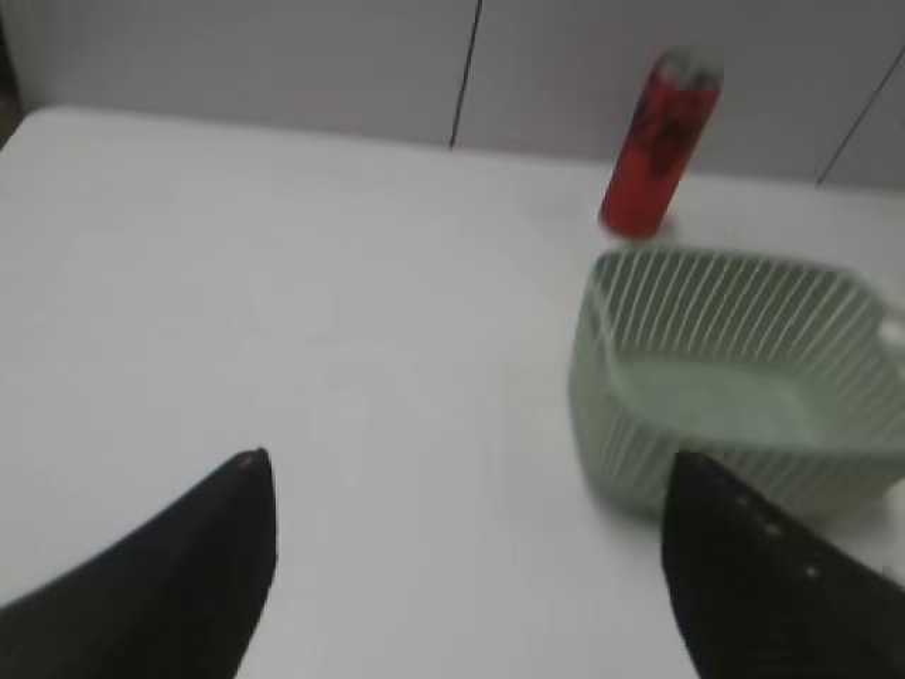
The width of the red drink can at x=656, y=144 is 2.2 in.
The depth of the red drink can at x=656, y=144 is 23.7 in.
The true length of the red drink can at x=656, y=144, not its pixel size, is 6.5 in.
